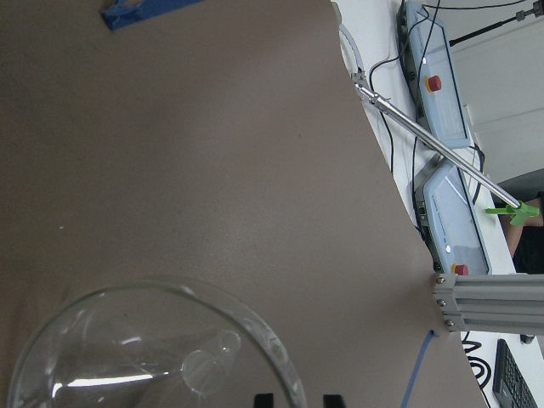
which is deeper point (330, 296) or point (212, 325)
point (330, 296)
In this picture, how far from the camera is point (443, 249) in mm? Number only.
688
Between point (362, 290) and point (445, 332), how much farther out is the latter in mm? Number only.
113
how far is point (330, 296) from point (443, 249) in real life
(Unit: mm) Number only.
447
Let me know whether point (432, 23) is farther from the camera than 360 mm.
Yep.
depth from camera for point (98, 343)
(Unit: mm) Number only.
184
